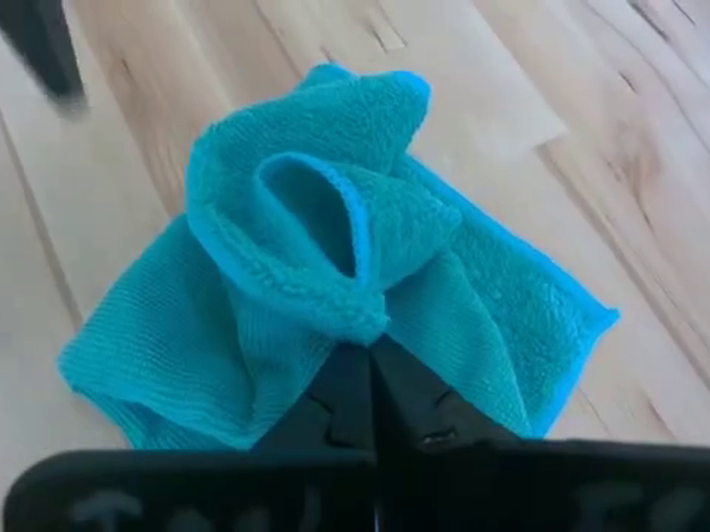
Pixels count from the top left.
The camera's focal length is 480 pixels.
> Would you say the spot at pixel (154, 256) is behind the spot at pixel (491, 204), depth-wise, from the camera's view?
no
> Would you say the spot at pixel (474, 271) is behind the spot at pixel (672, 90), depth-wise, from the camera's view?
no
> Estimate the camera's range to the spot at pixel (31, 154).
0.179 m
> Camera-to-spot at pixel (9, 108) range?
0.184 m
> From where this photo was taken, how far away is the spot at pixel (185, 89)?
0.200 m
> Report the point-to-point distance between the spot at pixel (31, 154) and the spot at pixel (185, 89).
0.067 m
